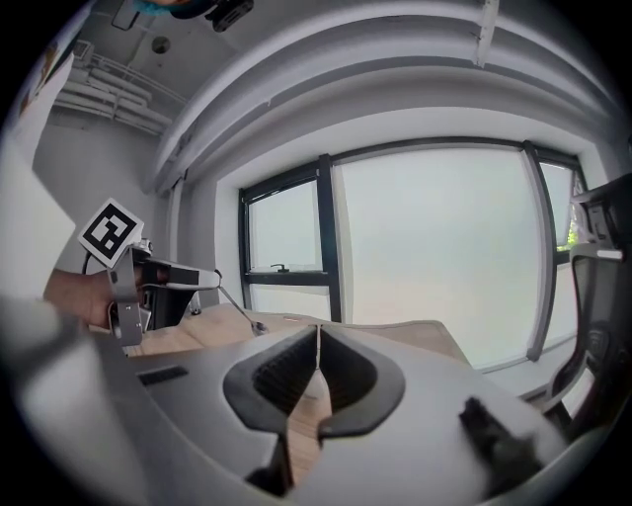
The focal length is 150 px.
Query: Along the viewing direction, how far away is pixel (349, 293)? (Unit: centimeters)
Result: 101.9 cm
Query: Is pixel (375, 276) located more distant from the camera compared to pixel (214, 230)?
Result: No
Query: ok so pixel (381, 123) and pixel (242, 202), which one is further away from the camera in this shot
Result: Pixel (242, 202)
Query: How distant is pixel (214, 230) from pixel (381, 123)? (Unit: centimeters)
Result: 144.0 cm
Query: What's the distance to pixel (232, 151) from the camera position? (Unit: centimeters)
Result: 106.2 cm
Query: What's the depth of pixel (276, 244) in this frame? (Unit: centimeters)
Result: 126.9 cm
